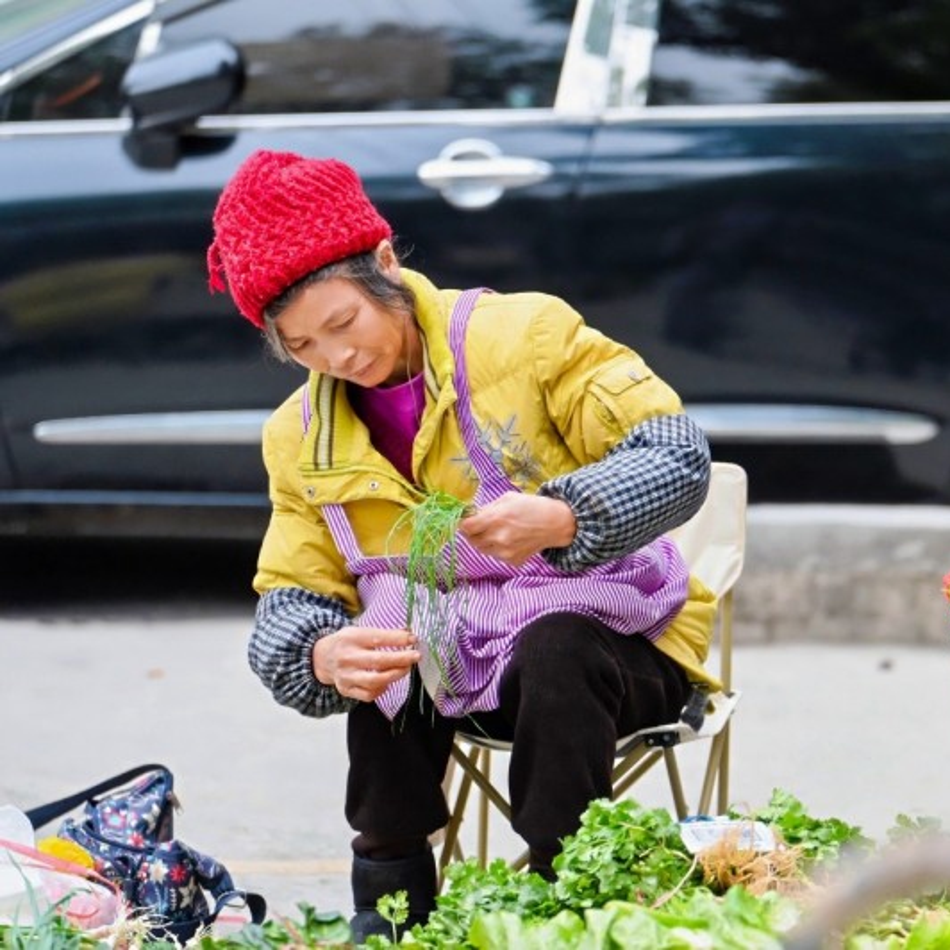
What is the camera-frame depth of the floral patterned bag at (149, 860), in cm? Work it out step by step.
Opposite edges: (0, 901), (265, 901)
Real size parallel to the image plane ≈ 37.8 cm
Apparent size = 265 − 0 = 265 px
Focal length ≈ 4150 px
Distance = focal length × real size / apparent size = 4150 × 37.8 / 265 = 592.0 cm
